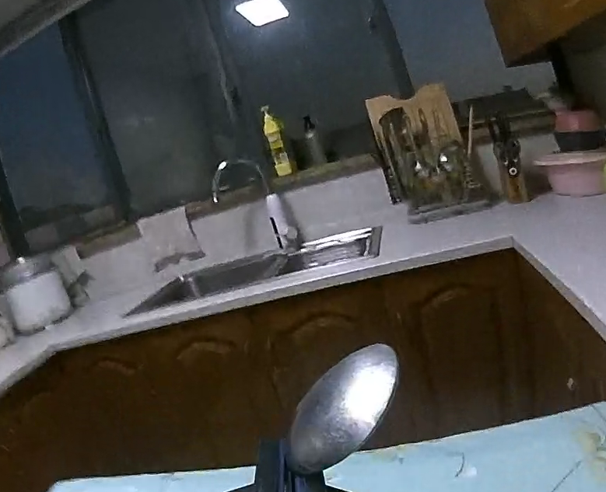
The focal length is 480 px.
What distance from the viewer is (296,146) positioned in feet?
5.845

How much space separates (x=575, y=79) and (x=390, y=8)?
763 mm

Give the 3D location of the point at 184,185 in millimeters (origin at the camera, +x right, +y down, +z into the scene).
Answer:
(-495, -265, 1984)

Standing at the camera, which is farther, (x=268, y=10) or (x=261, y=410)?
(x=268, y=10)

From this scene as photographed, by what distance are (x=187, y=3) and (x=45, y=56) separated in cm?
77.2

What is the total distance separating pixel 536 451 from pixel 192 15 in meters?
2.010

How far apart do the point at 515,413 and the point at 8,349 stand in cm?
176.6

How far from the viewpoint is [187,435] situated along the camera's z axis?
1.399 m

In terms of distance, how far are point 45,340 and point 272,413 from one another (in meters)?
0.867

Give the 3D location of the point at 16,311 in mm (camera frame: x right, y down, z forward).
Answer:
(-1139, 222, 1656)

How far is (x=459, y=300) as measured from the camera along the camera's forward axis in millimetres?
1165

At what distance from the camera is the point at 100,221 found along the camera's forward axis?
6.881 feet

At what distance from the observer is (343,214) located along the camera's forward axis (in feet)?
5.636

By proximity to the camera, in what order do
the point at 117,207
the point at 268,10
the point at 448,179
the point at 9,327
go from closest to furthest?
1. the point at 448,179
2. the point at 9,327
3. the point at 268,10
4. the point at 117,207

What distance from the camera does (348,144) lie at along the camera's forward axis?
1.811 metres

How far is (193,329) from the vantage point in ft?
4.305

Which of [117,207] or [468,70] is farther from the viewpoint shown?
[117,207]

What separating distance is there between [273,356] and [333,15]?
4.395ft

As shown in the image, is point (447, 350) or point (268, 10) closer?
point (447, 350)

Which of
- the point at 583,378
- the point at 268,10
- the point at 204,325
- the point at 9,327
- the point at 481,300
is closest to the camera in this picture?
the point at 583,378

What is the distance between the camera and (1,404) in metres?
1.138

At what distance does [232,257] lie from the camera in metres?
1.839

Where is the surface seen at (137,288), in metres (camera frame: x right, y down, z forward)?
(-0.669, 0.161, 1.858)
